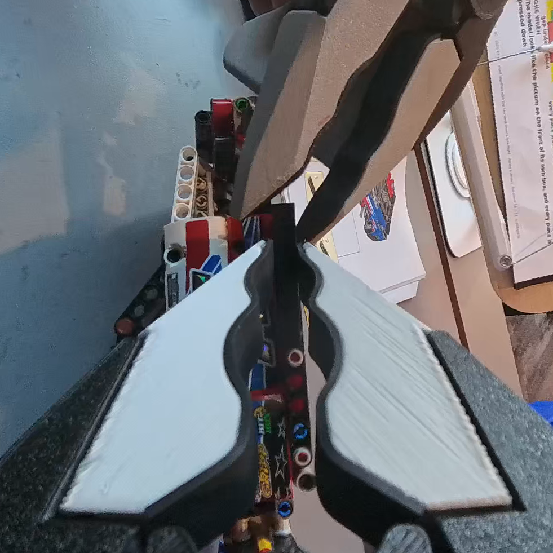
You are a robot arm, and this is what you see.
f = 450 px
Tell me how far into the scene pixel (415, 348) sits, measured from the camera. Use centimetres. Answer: 9.1 cm from the camera.
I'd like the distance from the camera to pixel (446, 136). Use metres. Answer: 0.580 m, roughly.
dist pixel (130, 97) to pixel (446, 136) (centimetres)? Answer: I'd say 44.5 cm.
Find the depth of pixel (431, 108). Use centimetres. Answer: I'd say 18.3 cm.
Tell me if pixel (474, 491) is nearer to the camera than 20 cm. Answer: Yep.
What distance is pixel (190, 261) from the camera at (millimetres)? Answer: Approximately 165 mm.
